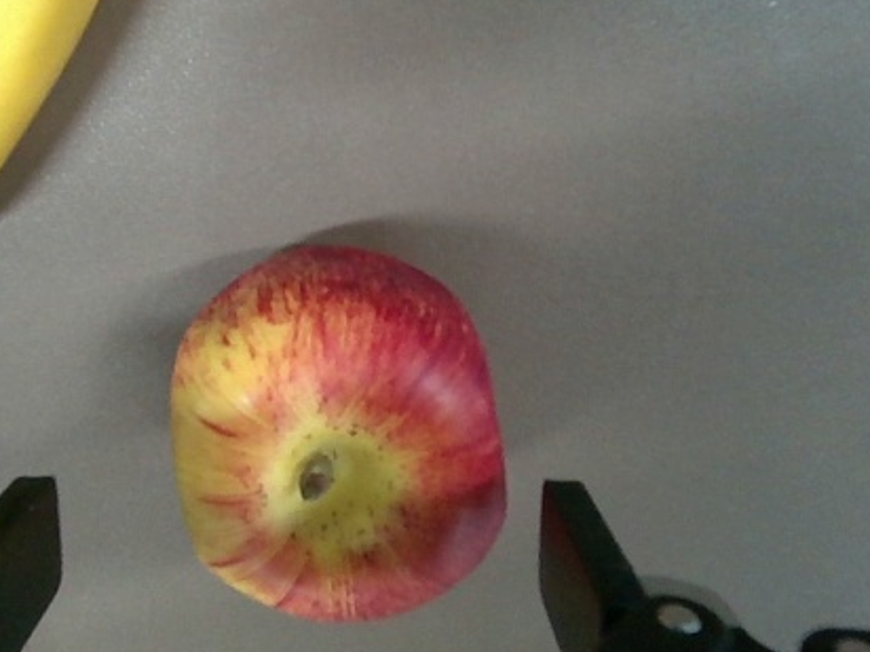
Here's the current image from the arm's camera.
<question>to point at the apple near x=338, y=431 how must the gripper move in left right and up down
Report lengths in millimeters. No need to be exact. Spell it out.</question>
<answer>Right: eight millimetres / up: twenty-five millimetres</answer>
